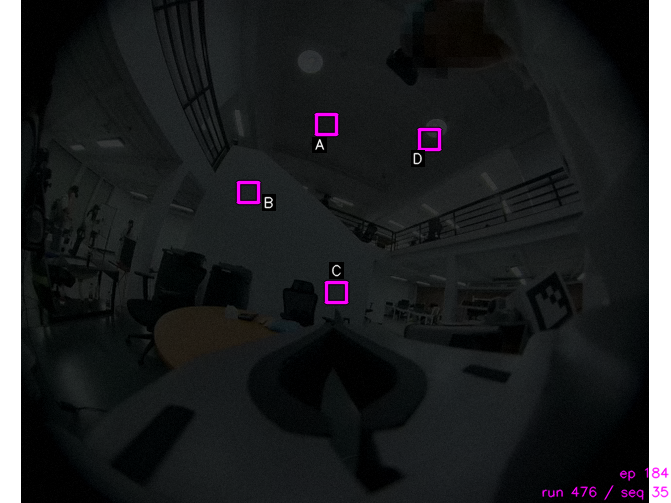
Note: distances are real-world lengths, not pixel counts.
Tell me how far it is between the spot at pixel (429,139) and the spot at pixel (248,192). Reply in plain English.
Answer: ~5.3 m
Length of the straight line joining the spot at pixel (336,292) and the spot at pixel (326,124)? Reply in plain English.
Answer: Roughly 5.2 m.
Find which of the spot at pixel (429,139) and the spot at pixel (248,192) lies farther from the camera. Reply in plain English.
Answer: The spot at pixel (429,139) is deeper.
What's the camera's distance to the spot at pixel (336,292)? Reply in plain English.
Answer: Somewhere near 2.9 m.
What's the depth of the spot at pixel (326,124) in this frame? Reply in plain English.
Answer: Depth: 4.0 m.
